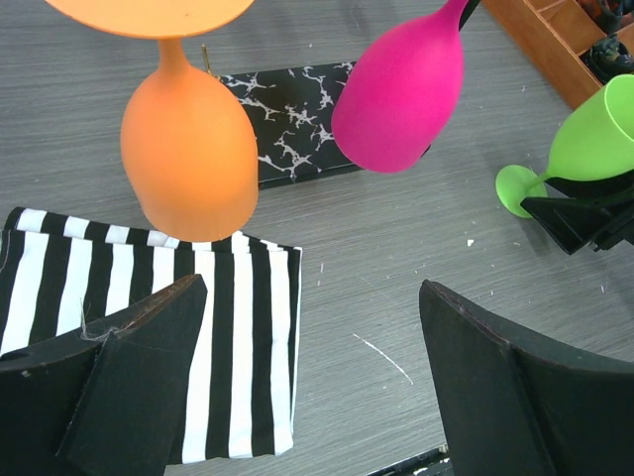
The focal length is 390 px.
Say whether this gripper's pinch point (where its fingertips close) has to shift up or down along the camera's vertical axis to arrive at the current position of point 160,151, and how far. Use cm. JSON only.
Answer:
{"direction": "up", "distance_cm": 6.0}

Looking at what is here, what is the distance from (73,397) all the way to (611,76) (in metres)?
0.681

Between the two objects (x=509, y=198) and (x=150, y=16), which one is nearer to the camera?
(x=150, y=16)

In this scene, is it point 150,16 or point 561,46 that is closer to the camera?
point 150,16

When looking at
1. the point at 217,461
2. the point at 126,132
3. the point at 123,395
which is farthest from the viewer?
the point at 217,461

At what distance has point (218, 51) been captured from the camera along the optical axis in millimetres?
466

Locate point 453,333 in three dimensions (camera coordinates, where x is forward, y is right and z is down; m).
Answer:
(0.111, 0.039, 0.027)

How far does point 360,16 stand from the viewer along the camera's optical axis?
1.754 ft

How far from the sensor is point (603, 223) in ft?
1.300

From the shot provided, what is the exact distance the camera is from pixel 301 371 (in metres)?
0.372

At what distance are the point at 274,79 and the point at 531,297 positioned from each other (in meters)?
0.394

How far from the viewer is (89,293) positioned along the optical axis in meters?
0.346

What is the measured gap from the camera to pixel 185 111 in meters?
0.179

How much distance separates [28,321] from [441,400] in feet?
1.164

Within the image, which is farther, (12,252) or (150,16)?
(12,252)

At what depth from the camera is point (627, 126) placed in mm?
373

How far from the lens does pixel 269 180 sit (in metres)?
0.407

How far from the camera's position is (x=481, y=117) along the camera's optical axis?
52.4 centimetres

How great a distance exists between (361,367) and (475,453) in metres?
0.299

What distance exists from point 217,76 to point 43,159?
198 mm

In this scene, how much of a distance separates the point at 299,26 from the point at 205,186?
0.394 meters

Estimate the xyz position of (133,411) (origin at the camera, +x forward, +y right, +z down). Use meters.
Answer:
(0.090, -0.043, 0.040)

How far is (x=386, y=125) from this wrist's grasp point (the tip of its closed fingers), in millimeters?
154

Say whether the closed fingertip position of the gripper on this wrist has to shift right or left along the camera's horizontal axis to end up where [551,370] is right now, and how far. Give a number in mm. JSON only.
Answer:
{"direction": "right", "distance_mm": 42}

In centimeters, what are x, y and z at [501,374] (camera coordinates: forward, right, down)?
(8.3, 4.0, 2.9)

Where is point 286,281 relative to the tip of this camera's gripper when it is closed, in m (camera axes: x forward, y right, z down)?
(0.229, -0.027, 0.024)

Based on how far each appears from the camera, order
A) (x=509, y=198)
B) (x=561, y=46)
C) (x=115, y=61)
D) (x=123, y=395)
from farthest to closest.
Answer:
(x=561, y=46)
(x=509, y=198)
(x=115, y=61)
(x=123, y=395)
